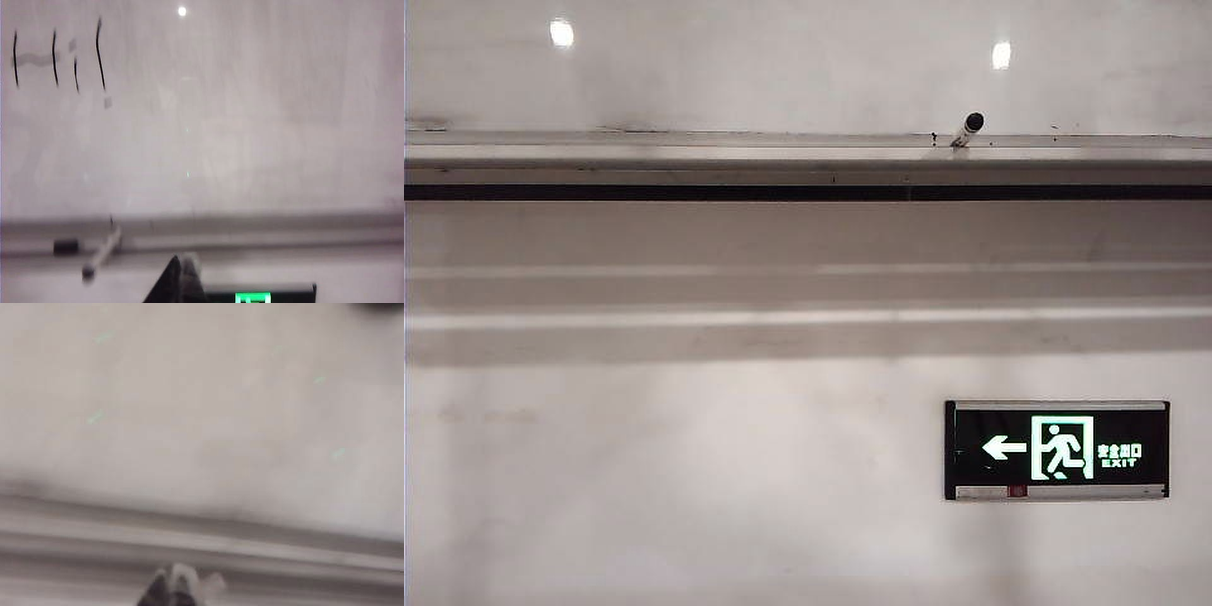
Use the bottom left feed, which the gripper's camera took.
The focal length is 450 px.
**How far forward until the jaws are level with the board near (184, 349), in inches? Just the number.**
11.3

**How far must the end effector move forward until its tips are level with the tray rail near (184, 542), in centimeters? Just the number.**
26.1

